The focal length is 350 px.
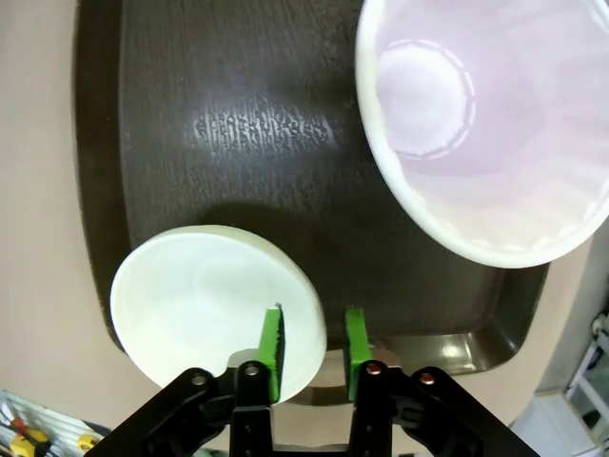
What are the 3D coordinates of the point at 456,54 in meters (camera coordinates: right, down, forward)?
(0.080, -0.098, 0.158)

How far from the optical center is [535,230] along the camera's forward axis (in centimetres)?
9.1

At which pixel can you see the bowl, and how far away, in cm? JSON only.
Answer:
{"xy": [199, 295], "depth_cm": 17.8}

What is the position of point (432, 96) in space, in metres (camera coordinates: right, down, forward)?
(0.067, -0.076, 0.170)

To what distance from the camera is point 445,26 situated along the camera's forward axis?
147mm

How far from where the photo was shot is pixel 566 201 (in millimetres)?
92

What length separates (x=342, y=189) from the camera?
0.191 metres

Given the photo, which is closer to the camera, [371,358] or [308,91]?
[371,358]

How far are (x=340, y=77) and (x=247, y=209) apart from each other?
9.0cm

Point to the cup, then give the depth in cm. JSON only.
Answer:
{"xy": [485, 123], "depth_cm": 15.8}

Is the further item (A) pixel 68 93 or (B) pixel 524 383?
(B) pixel 524 383

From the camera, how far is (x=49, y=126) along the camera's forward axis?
0.179 meters

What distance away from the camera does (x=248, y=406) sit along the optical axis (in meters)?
0.085

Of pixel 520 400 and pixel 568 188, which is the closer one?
pixel 568 188

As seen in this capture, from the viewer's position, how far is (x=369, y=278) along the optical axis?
0.211 meters

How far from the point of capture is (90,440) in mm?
497

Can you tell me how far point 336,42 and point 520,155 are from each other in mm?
108

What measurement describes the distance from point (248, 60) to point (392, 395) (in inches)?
6.63

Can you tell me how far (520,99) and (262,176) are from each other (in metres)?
0.139
